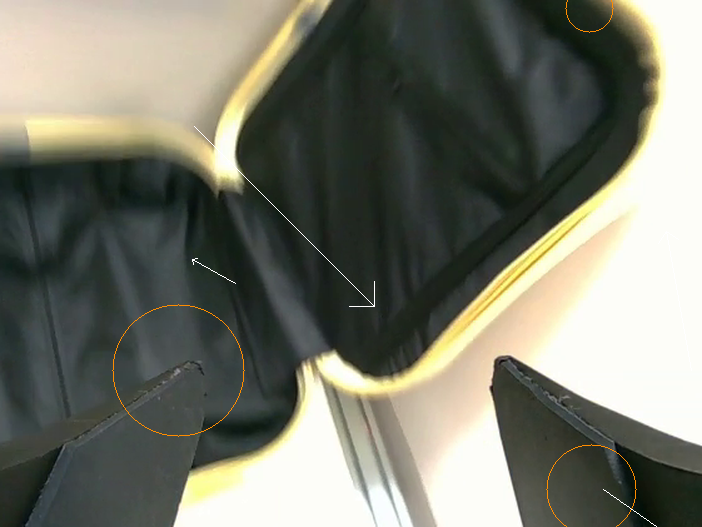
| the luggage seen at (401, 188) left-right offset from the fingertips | 0.041 m right. |
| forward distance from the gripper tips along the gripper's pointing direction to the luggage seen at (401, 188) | 0.304 m. |
